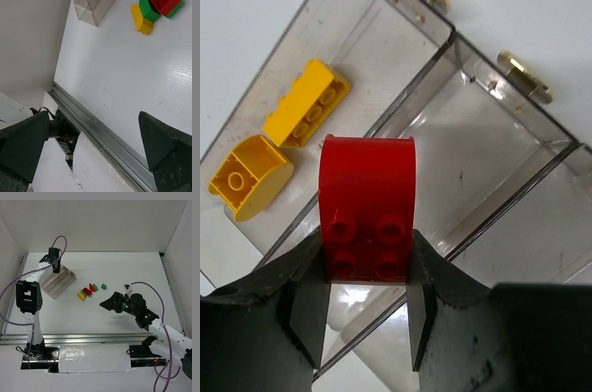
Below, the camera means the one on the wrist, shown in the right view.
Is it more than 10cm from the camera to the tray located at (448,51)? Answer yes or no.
Yes.

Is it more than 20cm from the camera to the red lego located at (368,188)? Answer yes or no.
No.

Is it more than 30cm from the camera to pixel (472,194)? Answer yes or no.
No.

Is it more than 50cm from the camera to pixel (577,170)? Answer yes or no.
No.

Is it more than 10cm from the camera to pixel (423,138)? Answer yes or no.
Yes.

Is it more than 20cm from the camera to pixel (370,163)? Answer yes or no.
No.

